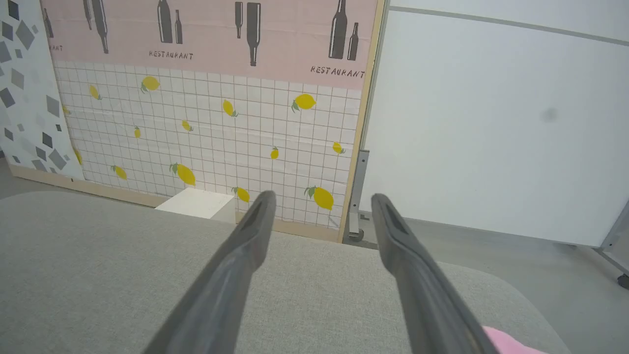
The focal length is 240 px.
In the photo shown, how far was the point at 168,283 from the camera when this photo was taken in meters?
0.319

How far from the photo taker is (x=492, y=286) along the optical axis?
0.402 m

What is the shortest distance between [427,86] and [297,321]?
88.2 centimetres

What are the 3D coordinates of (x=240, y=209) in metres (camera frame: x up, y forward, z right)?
(-0.146, 1.039, -0.320)

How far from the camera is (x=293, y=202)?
3.222ft

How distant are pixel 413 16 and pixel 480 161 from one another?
23.43 inches

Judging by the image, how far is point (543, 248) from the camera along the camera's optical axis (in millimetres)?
1070

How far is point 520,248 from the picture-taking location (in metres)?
1.066

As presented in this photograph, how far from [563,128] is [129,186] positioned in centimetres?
179.9

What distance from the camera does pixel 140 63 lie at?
870 mm

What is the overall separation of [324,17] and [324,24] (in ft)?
0.061

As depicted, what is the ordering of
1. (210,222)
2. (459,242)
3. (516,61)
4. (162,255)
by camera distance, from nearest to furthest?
1. (162,255)
2. (210,222)
3. (516,61)
4. (459,242)

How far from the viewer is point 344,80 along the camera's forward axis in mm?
785

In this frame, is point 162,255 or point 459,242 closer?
point 162,255

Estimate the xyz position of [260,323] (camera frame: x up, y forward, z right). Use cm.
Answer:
(-17.4, 28.3, -6.4)

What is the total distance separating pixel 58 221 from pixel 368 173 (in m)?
0.935

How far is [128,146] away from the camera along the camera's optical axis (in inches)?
40.11

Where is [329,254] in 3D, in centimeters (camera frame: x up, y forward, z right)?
(-13.7, 42.3, 2.7)

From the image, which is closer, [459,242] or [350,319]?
[350,319]

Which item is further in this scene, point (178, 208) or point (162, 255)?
point (178, 208)

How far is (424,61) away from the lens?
84.6 centimetres

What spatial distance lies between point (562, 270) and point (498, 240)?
0.813ft

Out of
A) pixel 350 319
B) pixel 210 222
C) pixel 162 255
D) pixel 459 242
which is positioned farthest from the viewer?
pixel 459 242
